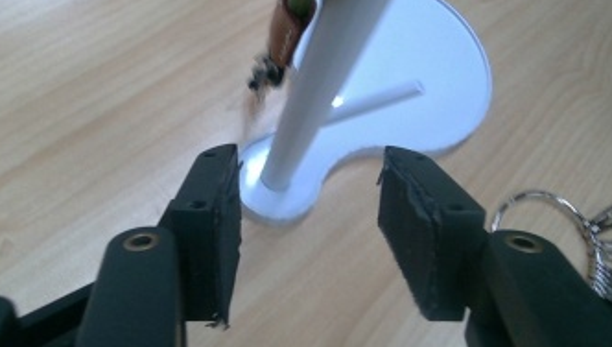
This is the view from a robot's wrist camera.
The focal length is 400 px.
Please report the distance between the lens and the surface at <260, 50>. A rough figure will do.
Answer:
12 in.
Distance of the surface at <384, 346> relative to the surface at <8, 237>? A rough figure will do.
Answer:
9 in.
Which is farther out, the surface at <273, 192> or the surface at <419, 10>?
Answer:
The surface at <419, 10>.
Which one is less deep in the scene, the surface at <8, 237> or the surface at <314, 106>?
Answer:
The surface at <314, 106>.
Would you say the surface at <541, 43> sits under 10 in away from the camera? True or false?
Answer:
False.
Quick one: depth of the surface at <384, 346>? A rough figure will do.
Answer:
10 in.
